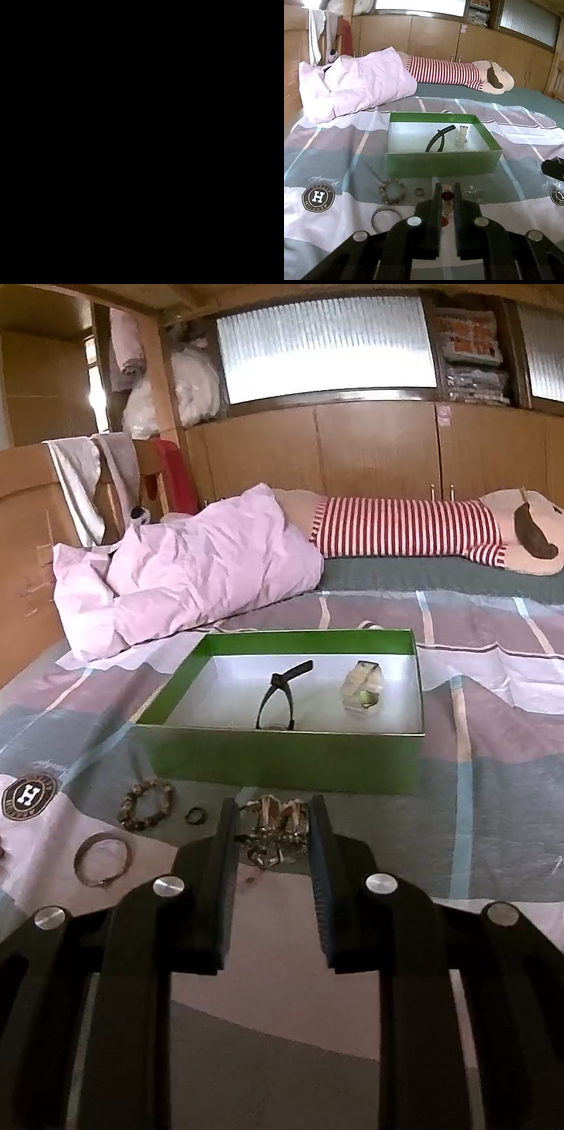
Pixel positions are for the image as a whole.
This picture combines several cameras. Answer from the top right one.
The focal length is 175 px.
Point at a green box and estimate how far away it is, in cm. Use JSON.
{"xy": [440, 163], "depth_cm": 39.1}
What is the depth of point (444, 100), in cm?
86.0
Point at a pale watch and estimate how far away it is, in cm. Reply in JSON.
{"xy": [461, 136], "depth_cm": 50.5}
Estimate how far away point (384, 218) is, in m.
0.29
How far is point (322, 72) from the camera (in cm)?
55.9
